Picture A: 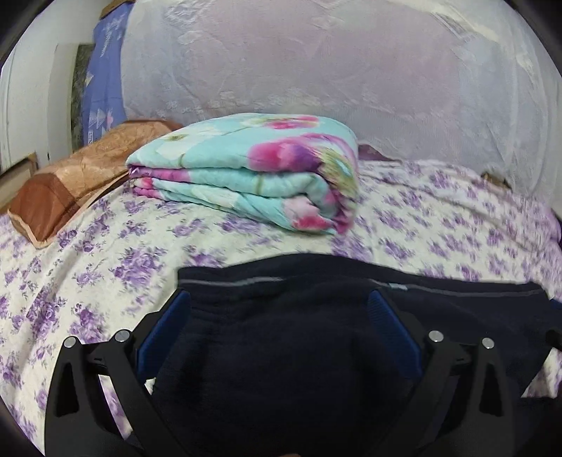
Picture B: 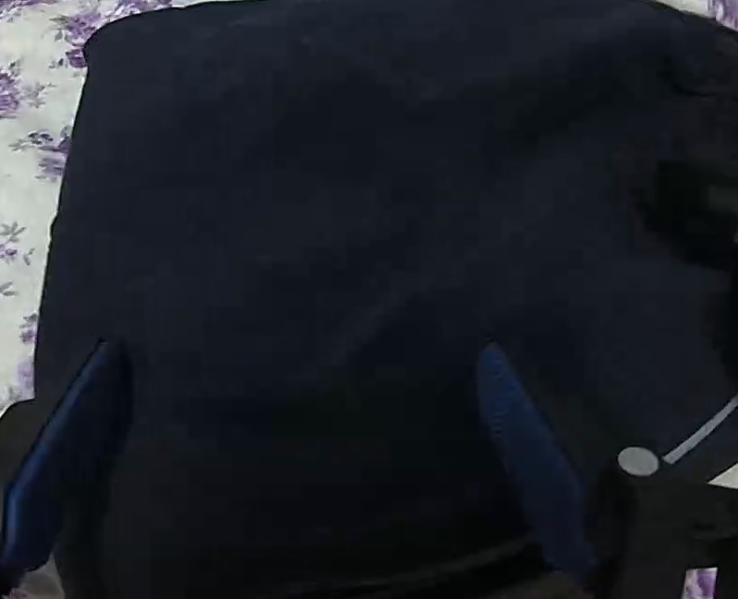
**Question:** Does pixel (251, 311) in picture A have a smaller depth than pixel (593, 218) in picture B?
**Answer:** No

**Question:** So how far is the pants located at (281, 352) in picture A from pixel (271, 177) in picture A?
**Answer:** 0.222m

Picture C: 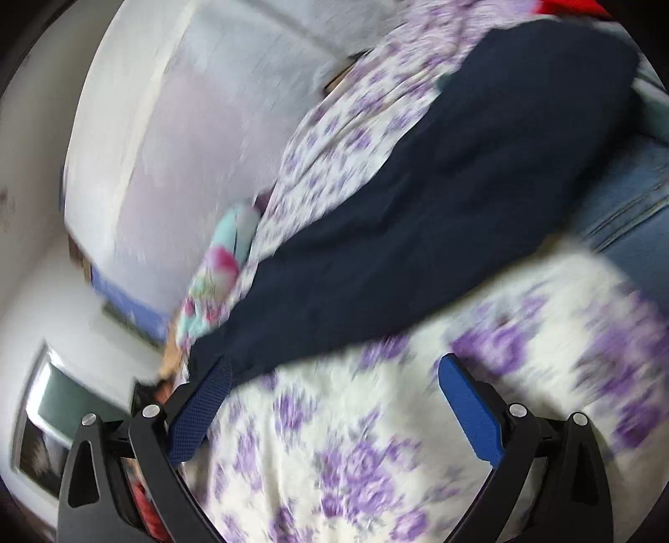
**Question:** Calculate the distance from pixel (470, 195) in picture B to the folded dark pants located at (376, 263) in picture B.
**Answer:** 0.034m

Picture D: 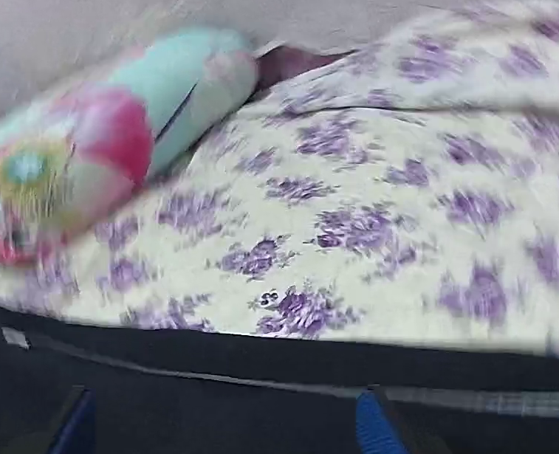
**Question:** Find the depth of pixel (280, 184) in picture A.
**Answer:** 0.288m

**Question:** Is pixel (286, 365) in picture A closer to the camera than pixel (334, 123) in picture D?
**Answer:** Yes

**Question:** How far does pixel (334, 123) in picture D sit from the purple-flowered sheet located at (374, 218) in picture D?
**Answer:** 0.179m

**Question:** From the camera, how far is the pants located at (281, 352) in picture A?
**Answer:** 0.144m

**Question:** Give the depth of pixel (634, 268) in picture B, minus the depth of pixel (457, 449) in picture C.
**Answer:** 0.055m

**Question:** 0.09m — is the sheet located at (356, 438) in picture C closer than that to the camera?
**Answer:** No

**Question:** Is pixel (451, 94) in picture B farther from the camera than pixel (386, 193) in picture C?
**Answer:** No

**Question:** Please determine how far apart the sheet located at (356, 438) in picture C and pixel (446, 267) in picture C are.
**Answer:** 0.112m

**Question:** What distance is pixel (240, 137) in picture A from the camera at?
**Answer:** 0.333m

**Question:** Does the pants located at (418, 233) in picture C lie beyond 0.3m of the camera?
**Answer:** No

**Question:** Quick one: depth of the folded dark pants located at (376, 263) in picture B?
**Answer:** 0.135m

